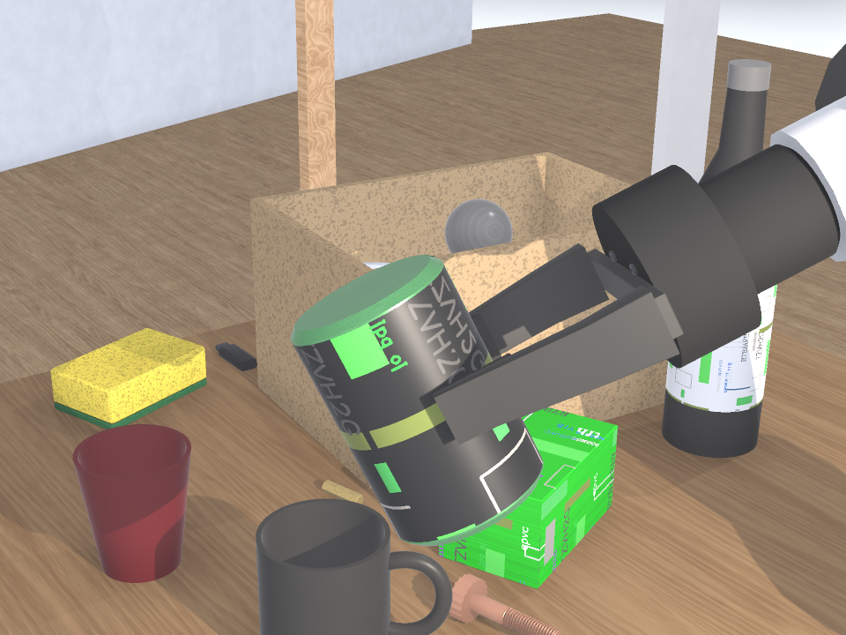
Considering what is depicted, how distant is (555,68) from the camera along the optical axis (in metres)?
5.710

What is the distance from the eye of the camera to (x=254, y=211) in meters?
1.042

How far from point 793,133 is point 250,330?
751mm

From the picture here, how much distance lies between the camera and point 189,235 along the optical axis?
3554 mm

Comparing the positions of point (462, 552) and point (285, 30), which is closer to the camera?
point (462, 552)

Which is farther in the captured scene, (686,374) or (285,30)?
(285,30)

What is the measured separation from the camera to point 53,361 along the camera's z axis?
109.14 inches

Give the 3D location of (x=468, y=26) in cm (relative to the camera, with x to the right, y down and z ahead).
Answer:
(21.9, -140.3, 618.3)

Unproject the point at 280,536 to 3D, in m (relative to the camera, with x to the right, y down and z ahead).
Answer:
(-0.085, 0.131, 0.765)

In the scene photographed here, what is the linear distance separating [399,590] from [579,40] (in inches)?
227.92

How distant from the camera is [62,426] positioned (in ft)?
3.403

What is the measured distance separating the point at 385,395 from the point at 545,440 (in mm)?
373

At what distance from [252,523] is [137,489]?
0.127 metres

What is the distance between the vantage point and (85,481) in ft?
2.640

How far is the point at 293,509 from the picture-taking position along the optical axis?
2.510ft

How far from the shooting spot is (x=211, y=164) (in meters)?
4.212

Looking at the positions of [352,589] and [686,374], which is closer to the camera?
[352,589]
